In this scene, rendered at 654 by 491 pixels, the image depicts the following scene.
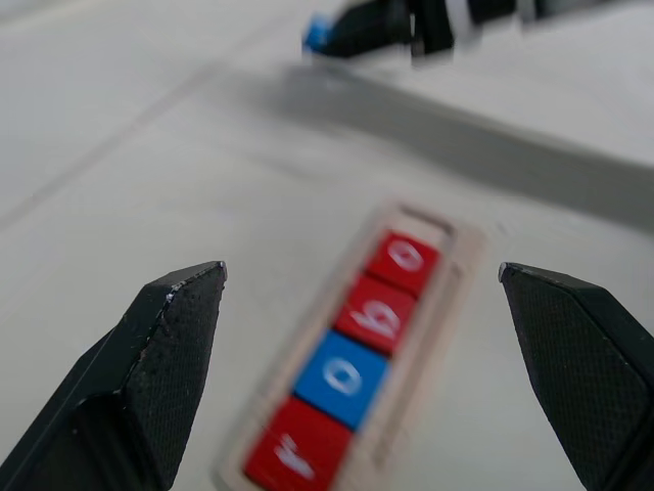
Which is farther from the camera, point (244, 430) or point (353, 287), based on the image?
point (353, 287)

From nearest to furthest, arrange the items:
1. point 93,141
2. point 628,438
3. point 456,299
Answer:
1. point 628,438
2. point 456,299
3. point 93,141

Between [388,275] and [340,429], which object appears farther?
[388,275]

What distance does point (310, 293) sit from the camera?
0.198 metres

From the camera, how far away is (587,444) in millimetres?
70

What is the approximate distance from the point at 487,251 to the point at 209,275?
169mm

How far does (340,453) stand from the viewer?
0.151 metres

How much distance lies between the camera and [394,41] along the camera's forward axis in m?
0.250

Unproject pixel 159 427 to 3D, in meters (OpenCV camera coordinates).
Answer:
(-0.028, 0.030, 0.067)

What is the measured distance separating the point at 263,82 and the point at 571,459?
1.001 ft

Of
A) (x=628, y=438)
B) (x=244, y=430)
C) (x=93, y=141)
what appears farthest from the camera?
(x=93, y=141)

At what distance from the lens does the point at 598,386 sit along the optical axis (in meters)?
0.068

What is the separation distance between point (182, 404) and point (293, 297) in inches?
4.80

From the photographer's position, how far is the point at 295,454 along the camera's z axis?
0.150 meters

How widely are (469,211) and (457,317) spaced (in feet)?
0.239

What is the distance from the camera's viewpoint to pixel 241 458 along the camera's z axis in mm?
149

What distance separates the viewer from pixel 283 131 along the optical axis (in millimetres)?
277

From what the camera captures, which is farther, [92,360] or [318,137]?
[318,137]

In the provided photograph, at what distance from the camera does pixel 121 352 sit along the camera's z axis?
0.205ft

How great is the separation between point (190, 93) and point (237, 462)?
0.837 feet

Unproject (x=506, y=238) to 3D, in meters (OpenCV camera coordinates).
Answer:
(0.100, -0.004, 0.224)

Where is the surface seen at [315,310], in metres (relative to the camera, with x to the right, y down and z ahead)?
(-0.005, 0.030, 0.192)
